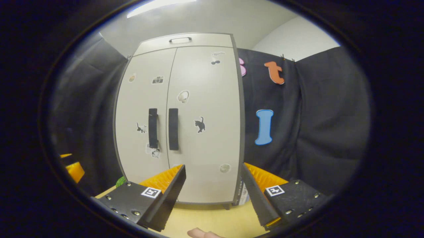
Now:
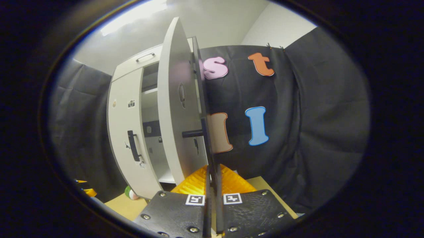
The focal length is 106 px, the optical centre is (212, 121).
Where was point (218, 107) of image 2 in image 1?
hidden
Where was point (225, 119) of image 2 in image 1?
hidden
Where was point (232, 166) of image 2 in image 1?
hidden
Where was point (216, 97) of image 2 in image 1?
hidden
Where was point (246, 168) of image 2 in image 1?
hidden
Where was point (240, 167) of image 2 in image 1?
hidden
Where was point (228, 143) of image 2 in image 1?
hidden
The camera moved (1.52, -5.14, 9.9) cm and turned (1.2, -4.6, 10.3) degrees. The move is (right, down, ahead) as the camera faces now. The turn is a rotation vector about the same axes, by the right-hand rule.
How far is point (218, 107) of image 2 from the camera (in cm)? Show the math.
Match in image 1: hidden, so can't triangulate
Estimated depth ≈ 74.3 cm
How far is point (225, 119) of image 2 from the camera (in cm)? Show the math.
Match in image 1: hidden, so can't triangulate
Estimated depth ≈ 73.8 cm
